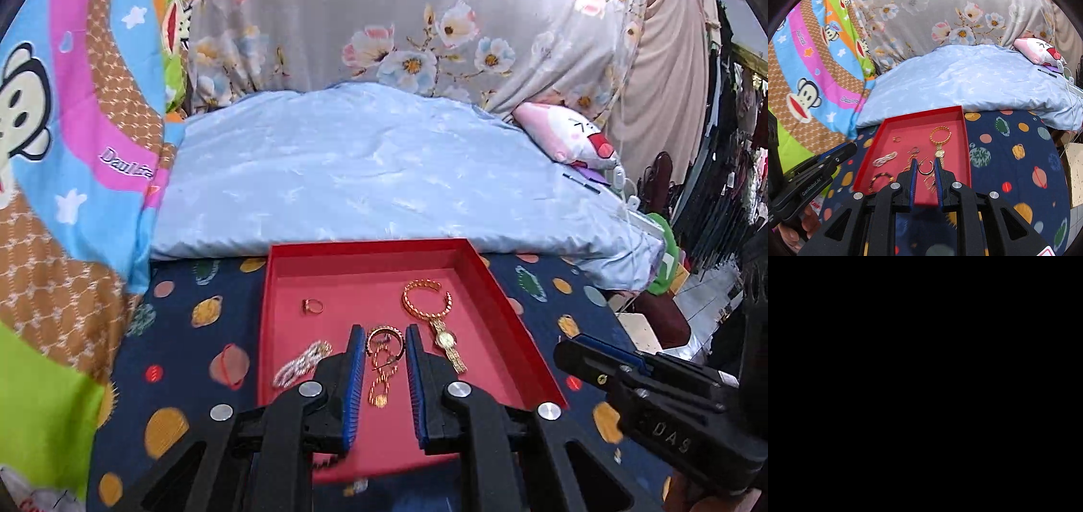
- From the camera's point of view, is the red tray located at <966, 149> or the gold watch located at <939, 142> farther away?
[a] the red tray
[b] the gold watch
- b
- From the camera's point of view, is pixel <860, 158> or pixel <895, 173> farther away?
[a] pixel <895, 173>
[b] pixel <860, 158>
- b
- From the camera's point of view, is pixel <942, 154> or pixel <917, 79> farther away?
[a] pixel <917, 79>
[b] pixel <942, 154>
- a
